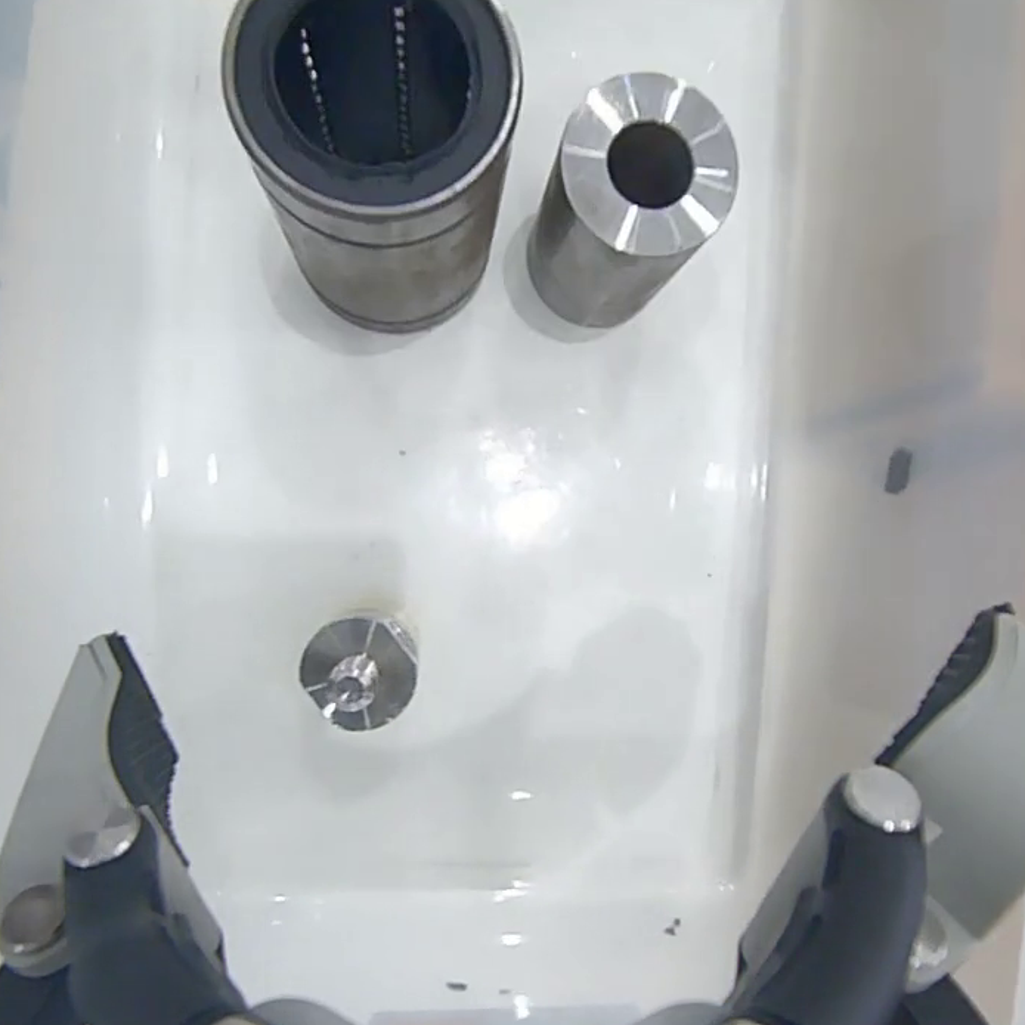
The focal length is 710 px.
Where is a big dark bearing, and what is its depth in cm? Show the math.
Pixel: (369, 177)
Edges: (262, 184), (520, 64)
Span in the image = √((520 − 262)² + (184 − 64)²) = 285 px
Physical span ≈ 5.0 cm
Depth = focal length × physical span / span in the image = 710 × 5.0 / 285 = 12.5 cm
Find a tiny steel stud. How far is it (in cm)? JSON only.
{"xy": [356, 674], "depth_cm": 15.4}
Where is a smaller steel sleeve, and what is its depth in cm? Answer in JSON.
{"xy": [626, 203], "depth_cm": 14.3}
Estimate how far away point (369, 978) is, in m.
0.204
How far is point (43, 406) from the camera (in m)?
0.182
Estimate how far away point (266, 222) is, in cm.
18.5
